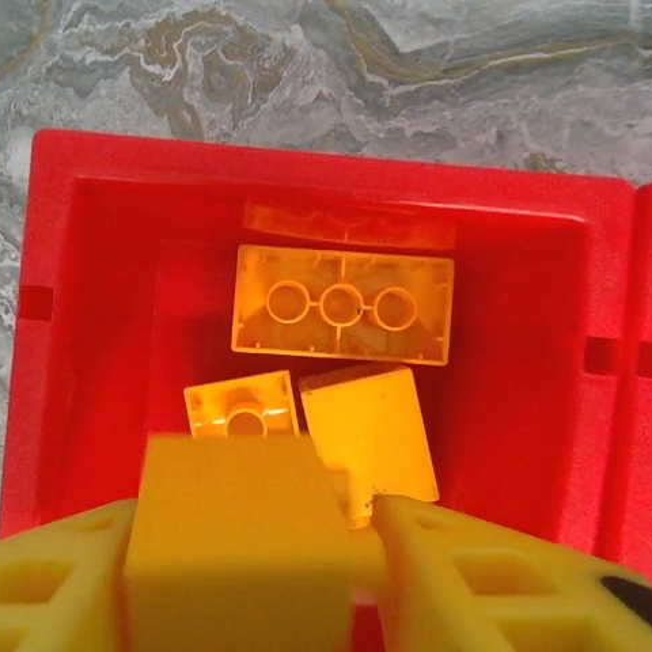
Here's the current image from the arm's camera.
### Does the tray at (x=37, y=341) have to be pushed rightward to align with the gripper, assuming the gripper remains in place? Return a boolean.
True

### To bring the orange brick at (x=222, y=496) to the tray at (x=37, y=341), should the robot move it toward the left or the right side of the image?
Left.

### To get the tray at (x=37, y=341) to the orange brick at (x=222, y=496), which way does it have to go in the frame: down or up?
Down.

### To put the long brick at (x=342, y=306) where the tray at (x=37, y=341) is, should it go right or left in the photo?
Left.

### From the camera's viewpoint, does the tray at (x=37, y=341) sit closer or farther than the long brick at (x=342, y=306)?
Closer.

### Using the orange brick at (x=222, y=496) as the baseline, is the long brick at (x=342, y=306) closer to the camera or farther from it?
Farther.

